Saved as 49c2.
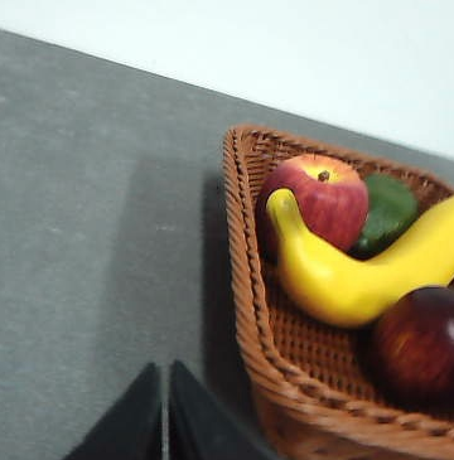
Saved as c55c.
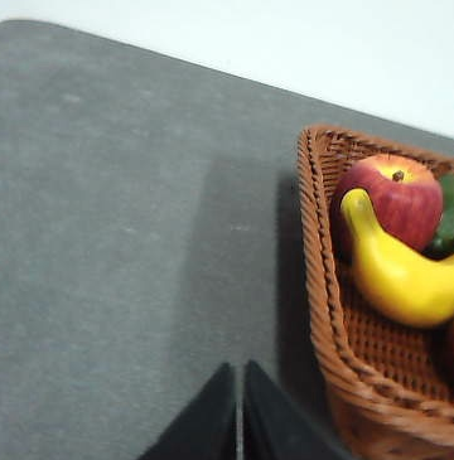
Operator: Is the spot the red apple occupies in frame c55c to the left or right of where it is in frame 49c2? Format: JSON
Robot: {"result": "right"}
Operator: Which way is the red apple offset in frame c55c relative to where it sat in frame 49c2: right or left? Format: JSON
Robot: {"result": "right"}
